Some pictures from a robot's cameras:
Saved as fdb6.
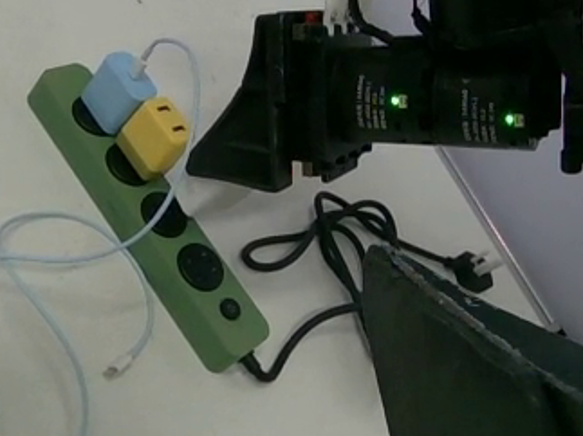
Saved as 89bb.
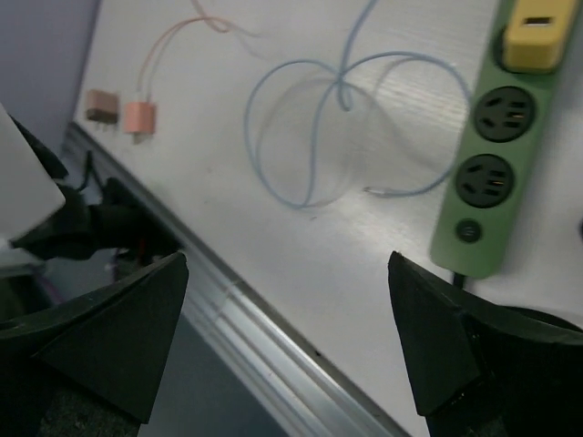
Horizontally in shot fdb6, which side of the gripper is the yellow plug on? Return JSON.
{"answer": "left"}
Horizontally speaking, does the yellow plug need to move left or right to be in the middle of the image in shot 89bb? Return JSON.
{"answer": "left"}
